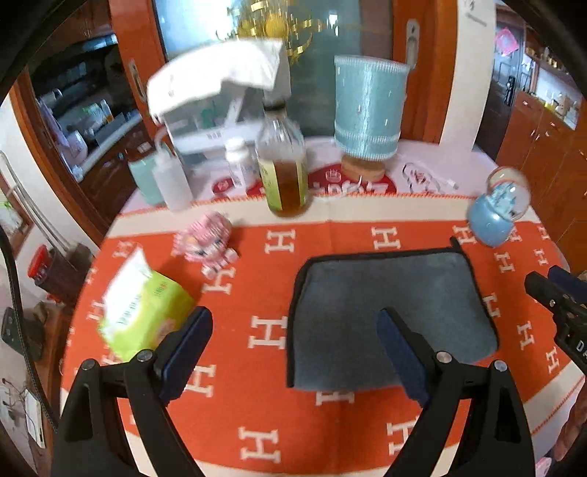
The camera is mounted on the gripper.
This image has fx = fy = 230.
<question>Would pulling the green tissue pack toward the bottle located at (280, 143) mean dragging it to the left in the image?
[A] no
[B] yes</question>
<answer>[A] no</answer>
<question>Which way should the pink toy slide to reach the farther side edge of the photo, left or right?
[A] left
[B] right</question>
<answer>[B] right</answer>
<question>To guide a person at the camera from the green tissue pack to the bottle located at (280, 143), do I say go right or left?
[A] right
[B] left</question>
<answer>[A] right</answer>
